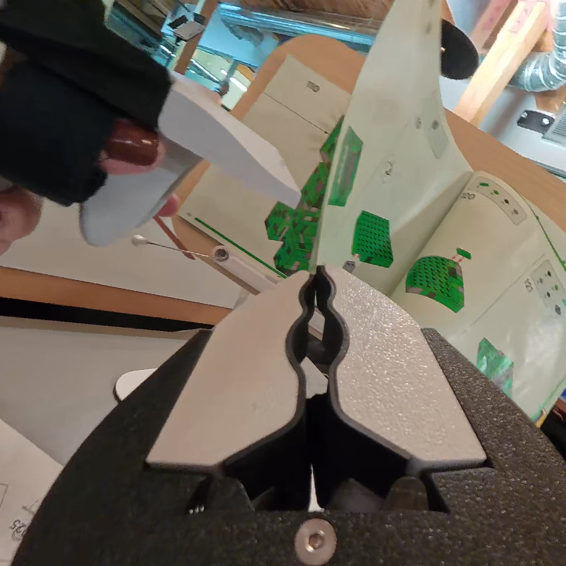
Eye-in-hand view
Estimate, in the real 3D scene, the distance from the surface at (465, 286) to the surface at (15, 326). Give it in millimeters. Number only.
396

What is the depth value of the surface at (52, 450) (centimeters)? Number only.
26.6

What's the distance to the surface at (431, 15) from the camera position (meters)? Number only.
0.148

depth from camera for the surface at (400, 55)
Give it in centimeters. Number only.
14.8

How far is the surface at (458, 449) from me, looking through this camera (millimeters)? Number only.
61

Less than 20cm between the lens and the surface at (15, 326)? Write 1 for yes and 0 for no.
0

